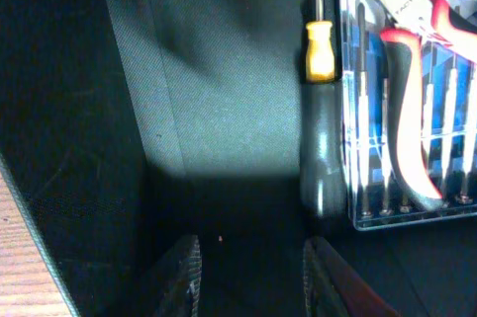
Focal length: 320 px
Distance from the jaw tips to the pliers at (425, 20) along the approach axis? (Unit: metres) The pliers at (425, 20): 0.055 metres.
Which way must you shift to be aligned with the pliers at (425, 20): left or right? Right!
